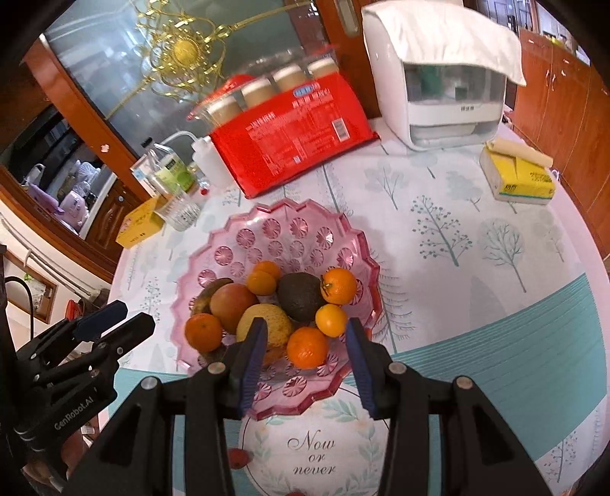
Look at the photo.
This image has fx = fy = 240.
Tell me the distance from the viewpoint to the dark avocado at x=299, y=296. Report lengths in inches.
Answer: 10.0
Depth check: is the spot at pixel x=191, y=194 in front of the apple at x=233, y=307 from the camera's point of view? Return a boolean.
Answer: false
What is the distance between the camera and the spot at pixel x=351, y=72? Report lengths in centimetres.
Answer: 37.4
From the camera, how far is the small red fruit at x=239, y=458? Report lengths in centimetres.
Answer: 20.7
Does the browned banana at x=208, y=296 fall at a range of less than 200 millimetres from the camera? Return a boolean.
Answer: false
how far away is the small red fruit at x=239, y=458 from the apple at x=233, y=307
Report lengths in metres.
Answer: 0.201
